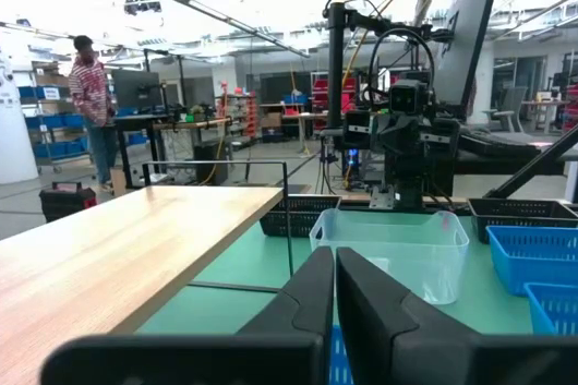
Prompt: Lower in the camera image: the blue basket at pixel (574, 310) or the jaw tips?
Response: In the camera image, the blue basket at pixel (574, 310) appears lower than the jaw tips.

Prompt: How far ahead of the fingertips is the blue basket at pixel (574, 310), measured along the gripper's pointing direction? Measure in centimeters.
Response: That'd be 19 centimeters.

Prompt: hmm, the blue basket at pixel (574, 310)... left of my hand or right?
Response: Right.

